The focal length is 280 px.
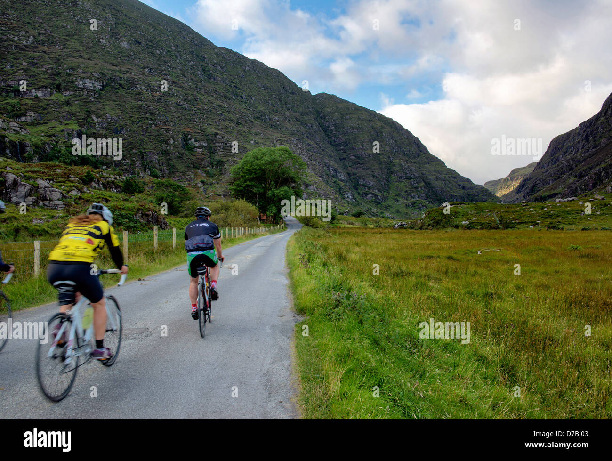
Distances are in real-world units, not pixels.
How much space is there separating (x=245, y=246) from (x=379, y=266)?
14215mm

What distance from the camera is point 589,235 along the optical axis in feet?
81.1

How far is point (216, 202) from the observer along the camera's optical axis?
42656mm

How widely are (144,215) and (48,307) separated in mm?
28547

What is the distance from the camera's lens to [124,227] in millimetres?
28406

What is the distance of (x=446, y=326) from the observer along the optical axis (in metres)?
6.27

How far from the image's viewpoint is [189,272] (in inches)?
210

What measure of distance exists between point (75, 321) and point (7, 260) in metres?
8.68

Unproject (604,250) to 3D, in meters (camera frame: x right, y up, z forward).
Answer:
(18.12, -1.20, 16.77)

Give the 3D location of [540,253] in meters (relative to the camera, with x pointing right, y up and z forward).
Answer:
(14.78, -1.42, 17.38)

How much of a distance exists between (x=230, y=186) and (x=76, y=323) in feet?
203

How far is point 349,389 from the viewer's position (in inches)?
131

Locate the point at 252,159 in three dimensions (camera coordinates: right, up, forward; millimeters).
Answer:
(-11961, 15669, 61219)

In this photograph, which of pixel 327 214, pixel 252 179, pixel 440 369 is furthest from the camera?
pixel 327 214

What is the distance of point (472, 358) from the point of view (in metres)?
5.08

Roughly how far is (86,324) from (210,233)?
8.28 ft

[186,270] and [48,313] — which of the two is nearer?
[48,313]

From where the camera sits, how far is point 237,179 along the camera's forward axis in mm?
62750

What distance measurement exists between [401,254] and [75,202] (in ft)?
114

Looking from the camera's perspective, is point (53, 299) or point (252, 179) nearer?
point (53, 299)

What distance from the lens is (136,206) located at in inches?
1259
